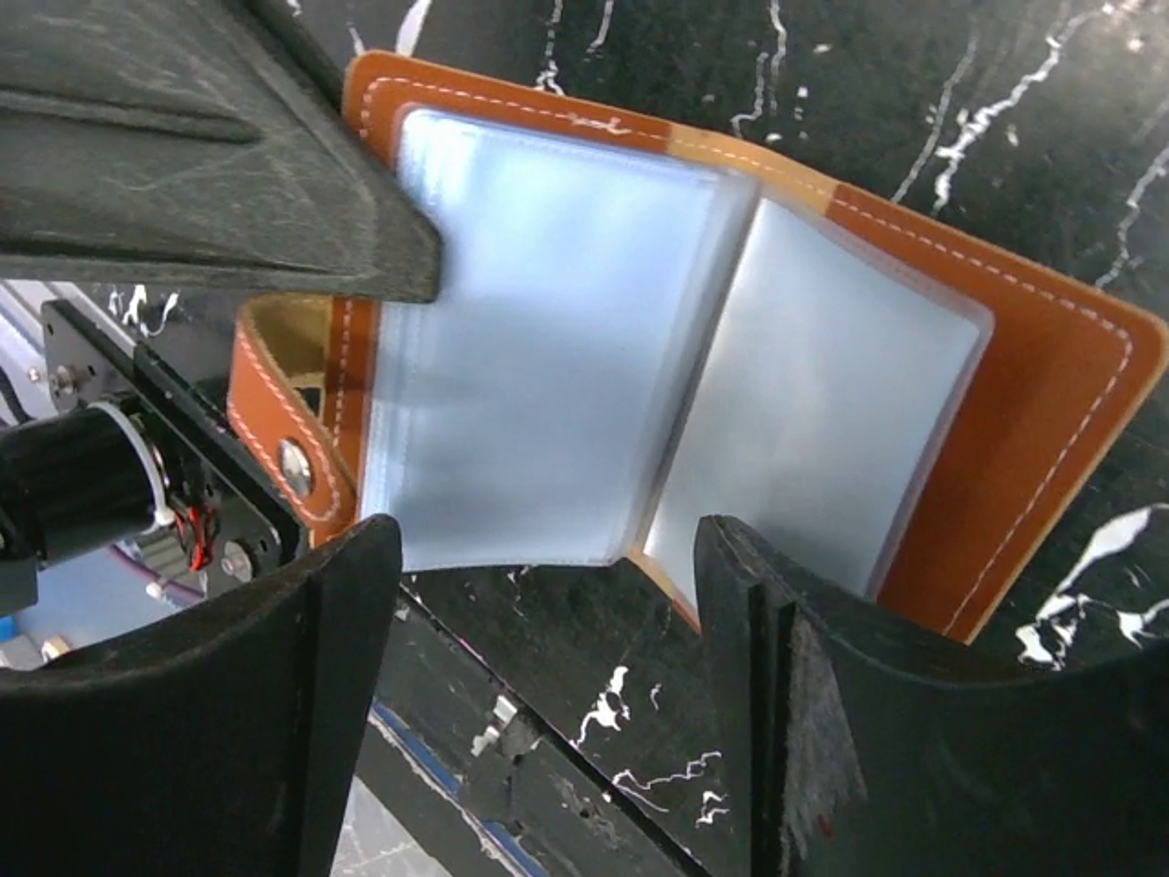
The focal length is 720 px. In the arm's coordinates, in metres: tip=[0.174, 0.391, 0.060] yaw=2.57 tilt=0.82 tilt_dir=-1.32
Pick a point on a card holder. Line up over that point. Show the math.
Card holder: at (1069, 415)
Going straight down, the gripper lands at: (565, 515)
Error right in the picture ~ 0.083 m
Error up in the picture ~ 0.037 m
Picture right, in the arm's axes = (cos(yaw), sin(yaw)) = (cos(2.57), sin(2.57)) = (-0.841, 0.541)
Picture up, in the arm's axes = (-sin(yaw), cos(yaw)) = (-0.541, -0.841)
Move = error right * picture right + error up * picture up = 0.083 * (-0.841, 0.541) + 0.037 * (-0.541, -0.841) = (-0.090, 0.014) m
Target = tip + move = (0.174, 0.391) + (-0.090, 0.014) = (0.084, 0.405) m
Length of the move = sqrt((-0.090)**2 + 0.014**2) = 0.091 m
Lined up already (within 0.02 m)? 0.091 >= 0.02, so no
